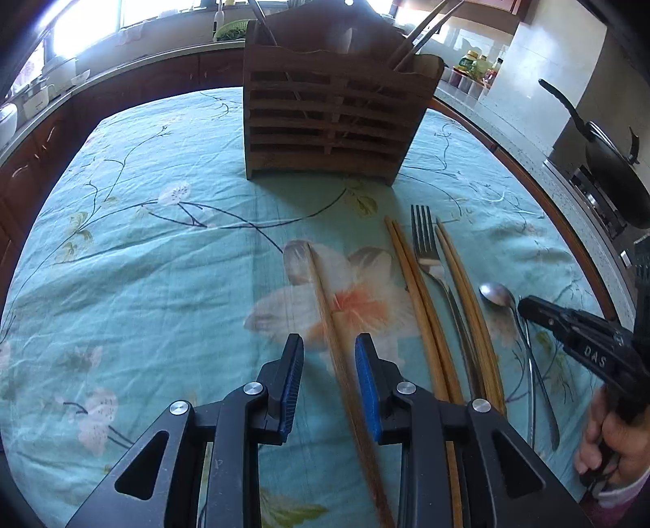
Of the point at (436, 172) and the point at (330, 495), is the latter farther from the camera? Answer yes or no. No
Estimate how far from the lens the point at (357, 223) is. Around 19.8cm
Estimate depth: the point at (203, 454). Around 6.4cm
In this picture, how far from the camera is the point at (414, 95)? Around 14.8cm
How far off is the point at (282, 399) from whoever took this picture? Around 7.6cm
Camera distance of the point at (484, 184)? Around 28.7cm
